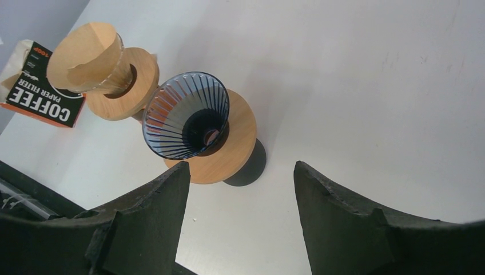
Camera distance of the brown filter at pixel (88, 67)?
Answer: 0.283 metres.
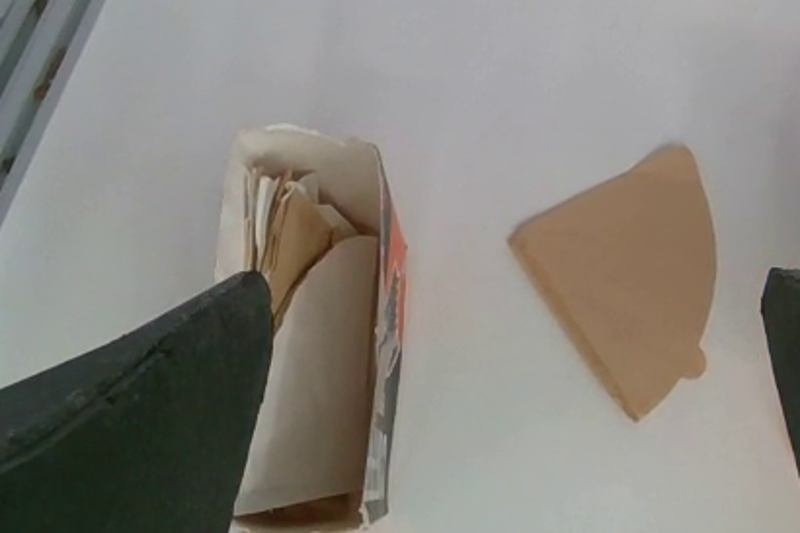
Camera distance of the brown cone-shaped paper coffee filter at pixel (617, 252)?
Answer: 0.449 metres.
